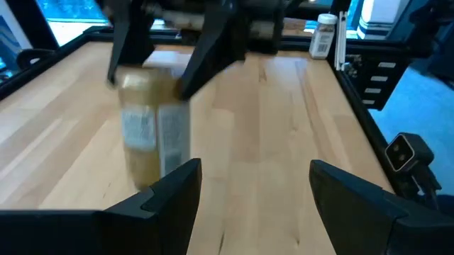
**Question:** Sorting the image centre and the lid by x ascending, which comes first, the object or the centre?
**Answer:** the object

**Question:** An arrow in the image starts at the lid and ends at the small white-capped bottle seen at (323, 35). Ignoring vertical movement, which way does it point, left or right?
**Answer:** right

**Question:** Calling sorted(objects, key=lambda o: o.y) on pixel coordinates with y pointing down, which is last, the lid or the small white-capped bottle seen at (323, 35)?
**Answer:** the lid

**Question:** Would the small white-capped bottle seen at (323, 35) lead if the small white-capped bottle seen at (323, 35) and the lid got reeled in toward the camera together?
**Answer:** no

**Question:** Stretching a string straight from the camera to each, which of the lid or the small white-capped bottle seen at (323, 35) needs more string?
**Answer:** the small white-capped bottle

